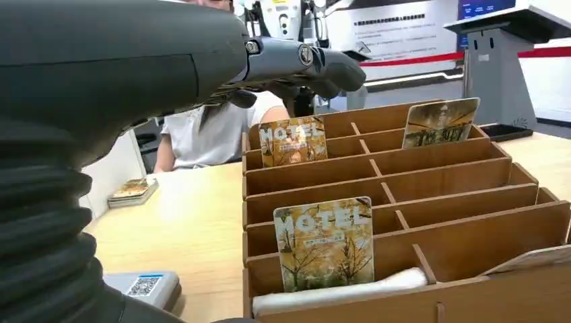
Q: camera to the QR label at pixel (143,287) distance pls
A: 236 millimetres
Q: camera to the spot at pixel (519,218) distance pls
A: 167 millimetres
Q: camera to the spot at pixel (146,230) distance pls
A: 387 millimetres
